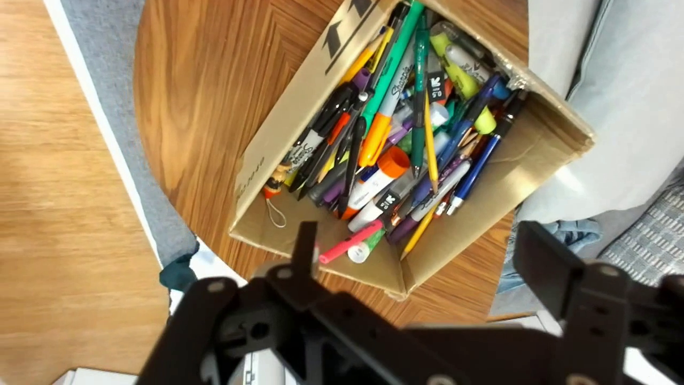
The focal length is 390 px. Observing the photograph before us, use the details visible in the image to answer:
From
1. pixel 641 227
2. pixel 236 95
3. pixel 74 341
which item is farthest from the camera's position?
pixel 74 341

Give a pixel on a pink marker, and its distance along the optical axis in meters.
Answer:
(349,241), 0.396 meters

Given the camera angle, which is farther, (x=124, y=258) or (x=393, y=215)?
(x=124, y=258)

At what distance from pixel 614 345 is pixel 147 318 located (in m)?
2.408

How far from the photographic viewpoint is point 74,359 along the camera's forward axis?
2282 millimetres

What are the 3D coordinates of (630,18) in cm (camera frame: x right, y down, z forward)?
(47.2, -29.0, 64.7)

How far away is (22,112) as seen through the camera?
1272 millimetres

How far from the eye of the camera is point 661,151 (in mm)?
836

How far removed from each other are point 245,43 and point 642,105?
77.4 centimetres

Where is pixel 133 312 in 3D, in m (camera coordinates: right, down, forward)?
(-1.102, 0.614, 2.055)

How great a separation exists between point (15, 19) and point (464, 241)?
1.362m

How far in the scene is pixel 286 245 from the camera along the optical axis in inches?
14.86

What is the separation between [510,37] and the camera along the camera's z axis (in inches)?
14.12

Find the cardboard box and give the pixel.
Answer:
[284, 129]

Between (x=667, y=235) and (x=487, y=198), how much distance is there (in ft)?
3.067

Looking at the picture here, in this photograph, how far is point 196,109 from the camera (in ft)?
1.189

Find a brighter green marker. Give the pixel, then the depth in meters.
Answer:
(392, 70), 0.311 meters

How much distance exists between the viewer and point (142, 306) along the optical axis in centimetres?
203.9

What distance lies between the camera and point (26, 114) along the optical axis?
128.0 cm

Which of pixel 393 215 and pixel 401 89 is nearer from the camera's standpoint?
pixel 401 89

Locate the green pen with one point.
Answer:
(419,107)
